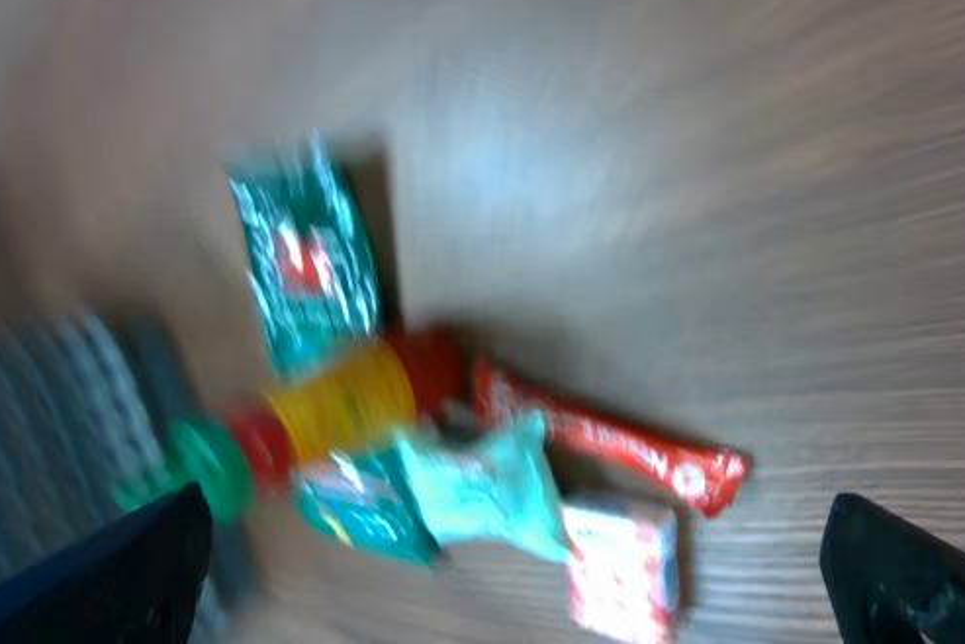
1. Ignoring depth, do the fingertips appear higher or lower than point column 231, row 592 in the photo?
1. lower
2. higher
2
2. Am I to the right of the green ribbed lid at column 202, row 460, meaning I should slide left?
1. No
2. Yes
2
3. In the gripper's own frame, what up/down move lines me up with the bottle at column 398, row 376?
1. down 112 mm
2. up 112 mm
1
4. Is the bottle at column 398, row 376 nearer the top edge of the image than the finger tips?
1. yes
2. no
1
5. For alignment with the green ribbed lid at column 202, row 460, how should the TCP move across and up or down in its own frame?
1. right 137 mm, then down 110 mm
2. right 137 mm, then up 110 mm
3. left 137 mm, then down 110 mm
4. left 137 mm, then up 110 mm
3
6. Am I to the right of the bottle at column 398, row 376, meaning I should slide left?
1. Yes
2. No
1
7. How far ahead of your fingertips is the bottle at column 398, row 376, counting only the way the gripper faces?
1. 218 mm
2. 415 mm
1
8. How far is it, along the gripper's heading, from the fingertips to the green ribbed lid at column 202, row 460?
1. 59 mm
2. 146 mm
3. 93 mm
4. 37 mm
2
